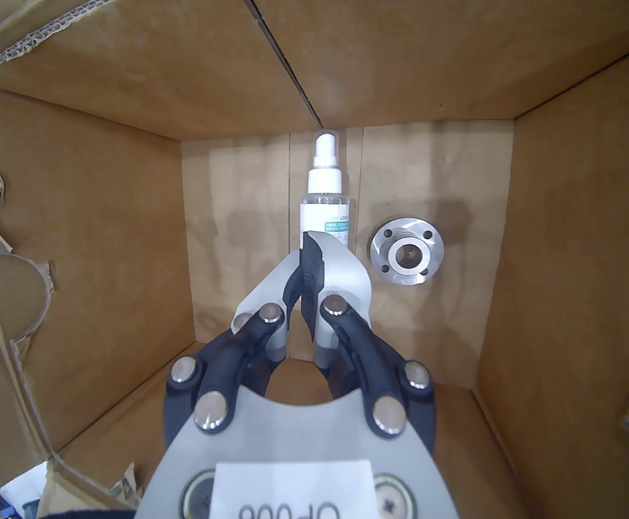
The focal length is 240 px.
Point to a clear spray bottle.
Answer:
(325, 197)

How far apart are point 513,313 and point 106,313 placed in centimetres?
29.4

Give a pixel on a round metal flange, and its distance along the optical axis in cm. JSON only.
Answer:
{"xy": [407, 250], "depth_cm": 18.2}

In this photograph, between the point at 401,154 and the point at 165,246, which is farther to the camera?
the point at 165,246

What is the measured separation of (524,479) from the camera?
0.116m

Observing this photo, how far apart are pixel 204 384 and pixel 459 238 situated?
0.647 ft

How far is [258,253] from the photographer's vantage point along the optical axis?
0.761 ft

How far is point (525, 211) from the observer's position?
0.485ft

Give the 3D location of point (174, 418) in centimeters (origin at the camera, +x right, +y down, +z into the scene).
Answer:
(-3.6, 4.6, 6.2)

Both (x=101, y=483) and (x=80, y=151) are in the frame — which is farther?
(x=80, y=151)

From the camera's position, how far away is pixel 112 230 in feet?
0.569

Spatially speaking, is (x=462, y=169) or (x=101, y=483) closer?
(x=101, y=483)

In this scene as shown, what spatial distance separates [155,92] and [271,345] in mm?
154

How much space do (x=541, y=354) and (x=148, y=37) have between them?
248 millimetres

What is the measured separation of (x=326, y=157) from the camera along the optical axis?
17.5 centimetres

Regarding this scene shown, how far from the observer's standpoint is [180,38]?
89mm

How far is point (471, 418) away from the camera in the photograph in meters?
0.168

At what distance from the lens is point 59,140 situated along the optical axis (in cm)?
13.5

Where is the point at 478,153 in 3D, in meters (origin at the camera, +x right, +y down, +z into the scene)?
(0.130, -0.074, 0.169)
